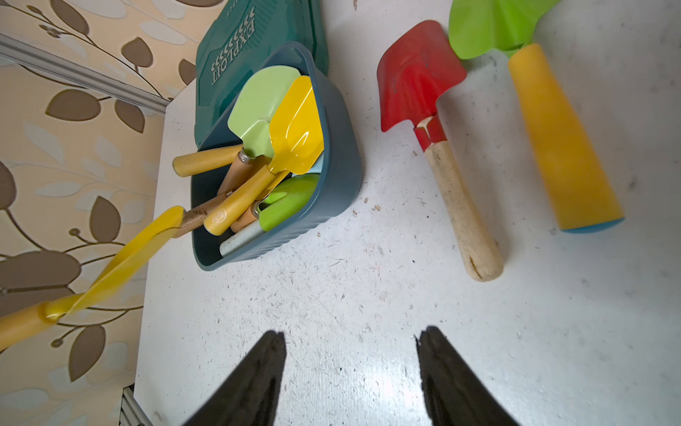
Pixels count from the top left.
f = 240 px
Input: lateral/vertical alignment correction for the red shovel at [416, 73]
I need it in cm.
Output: 5 centimetres right and 9 centimetres up
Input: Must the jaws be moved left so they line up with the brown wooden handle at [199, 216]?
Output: yep
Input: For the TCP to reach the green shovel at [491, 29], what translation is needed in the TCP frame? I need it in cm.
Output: 9 centimetres right, 12 centimetres up and 13 centimetres forward
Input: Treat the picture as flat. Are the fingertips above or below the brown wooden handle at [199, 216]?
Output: below
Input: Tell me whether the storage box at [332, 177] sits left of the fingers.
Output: yep
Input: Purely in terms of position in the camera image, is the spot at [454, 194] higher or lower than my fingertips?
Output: higher
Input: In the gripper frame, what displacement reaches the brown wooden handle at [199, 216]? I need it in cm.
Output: 17 centimetres left, 5 centimetres down and 18 centimetres forward
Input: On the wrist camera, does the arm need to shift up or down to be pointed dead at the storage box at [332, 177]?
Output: up
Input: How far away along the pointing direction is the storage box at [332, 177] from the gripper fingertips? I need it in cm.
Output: approximately 11 centimetres
